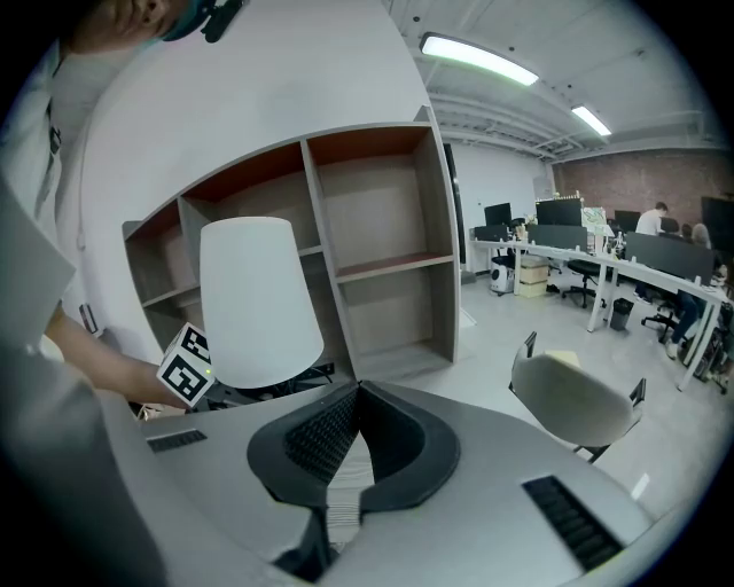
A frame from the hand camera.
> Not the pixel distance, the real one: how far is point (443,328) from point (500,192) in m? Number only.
4.09
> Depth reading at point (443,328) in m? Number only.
0.46
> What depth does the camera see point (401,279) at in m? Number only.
0.49
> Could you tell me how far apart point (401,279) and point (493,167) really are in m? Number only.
4.17
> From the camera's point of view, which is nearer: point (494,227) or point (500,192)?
point (494,227)
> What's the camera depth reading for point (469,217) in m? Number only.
2.92
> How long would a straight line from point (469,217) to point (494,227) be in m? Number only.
0.71
